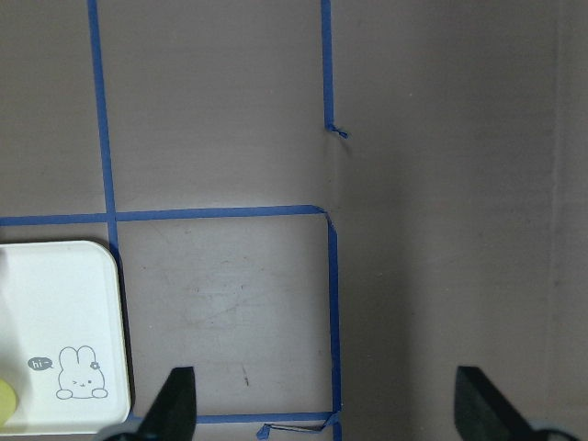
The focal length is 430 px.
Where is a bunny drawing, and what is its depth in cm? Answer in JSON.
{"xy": [80, 376], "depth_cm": 48.7}
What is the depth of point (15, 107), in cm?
45.1
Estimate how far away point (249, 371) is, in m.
0.485
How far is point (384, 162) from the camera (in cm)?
45.5
